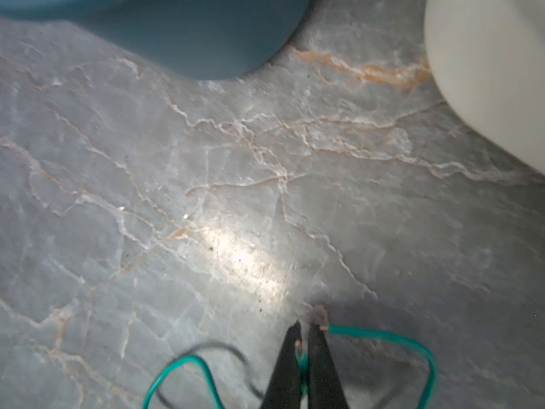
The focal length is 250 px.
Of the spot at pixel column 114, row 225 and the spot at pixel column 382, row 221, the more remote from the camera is the spot at pixel column 114, row 225.
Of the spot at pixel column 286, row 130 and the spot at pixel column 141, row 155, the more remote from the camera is the spot at pixel column 141, row 155.
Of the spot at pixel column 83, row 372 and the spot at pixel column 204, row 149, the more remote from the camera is the spot at pixel column 83, row 372.
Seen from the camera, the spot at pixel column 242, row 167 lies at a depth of 11 cm.
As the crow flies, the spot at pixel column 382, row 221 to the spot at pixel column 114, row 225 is 12 cm.
